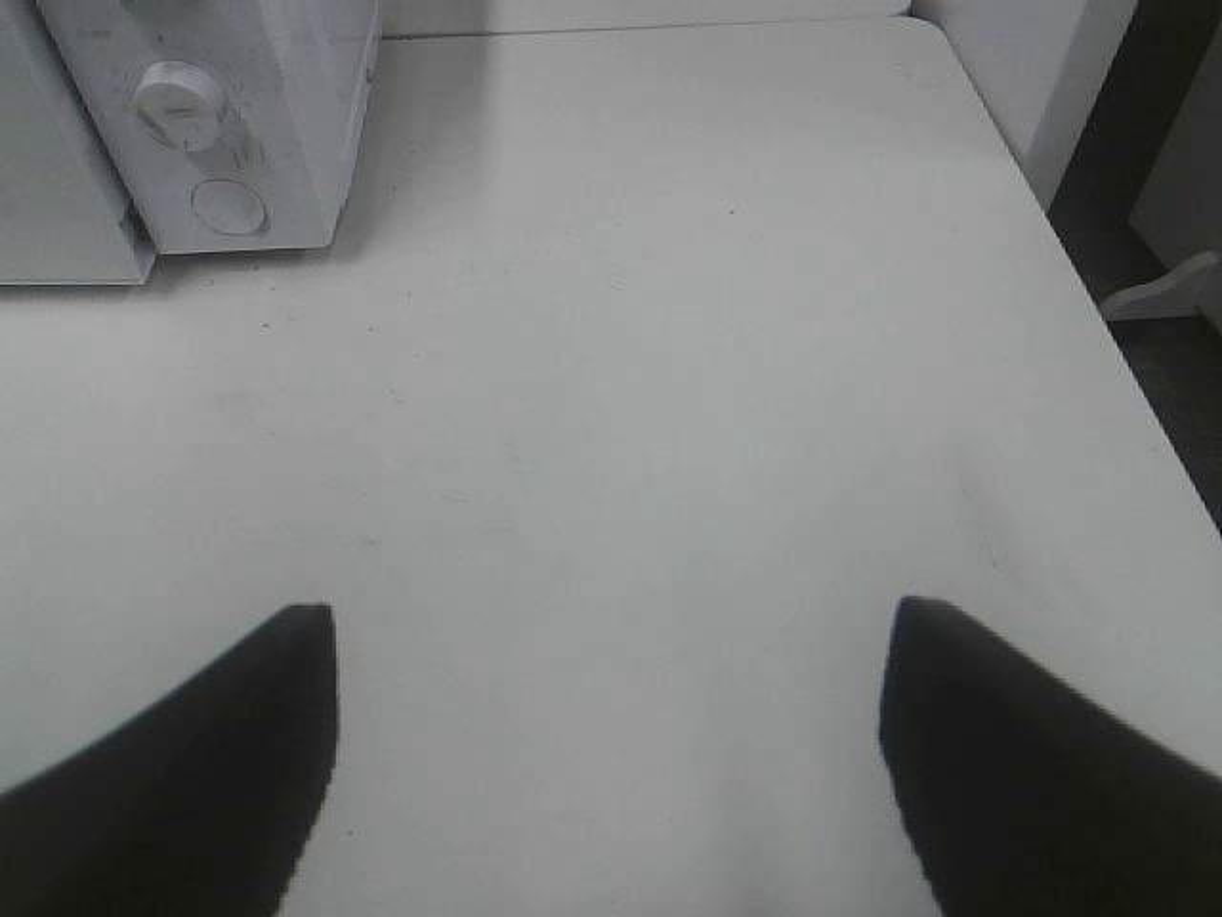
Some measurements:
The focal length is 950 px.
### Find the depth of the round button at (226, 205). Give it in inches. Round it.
19 inches

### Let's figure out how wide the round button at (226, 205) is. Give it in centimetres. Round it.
4 centimetres

